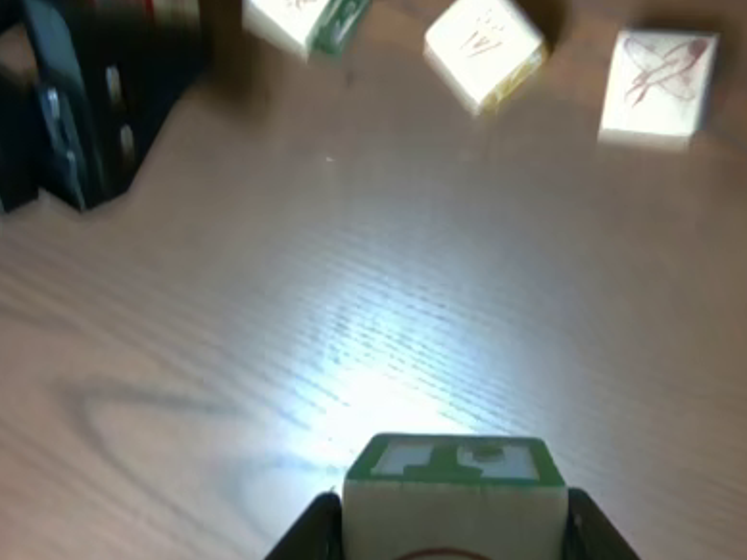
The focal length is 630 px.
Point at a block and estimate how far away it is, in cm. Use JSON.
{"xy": [456, 501], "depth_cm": 8.0}
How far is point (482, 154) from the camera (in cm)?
25.1
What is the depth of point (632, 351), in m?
0.253
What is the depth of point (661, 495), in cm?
26.3
